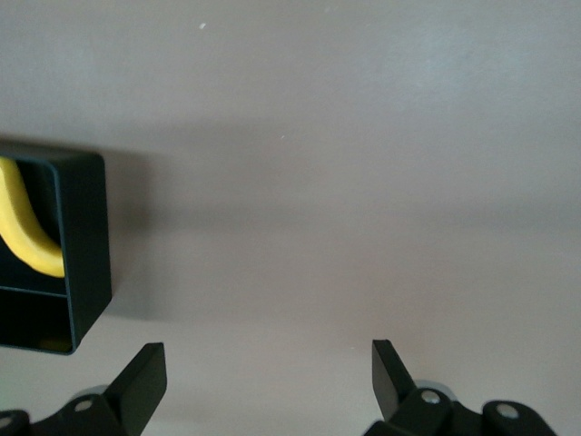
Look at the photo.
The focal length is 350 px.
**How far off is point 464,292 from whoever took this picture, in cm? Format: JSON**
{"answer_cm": 47.5}

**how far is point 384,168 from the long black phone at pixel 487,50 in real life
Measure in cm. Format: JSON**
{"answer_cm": null}

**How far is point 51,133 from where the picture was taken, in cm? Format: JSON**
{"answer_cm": 43.7}

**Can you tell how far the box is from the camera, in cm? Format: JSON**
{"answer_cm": 41.8}

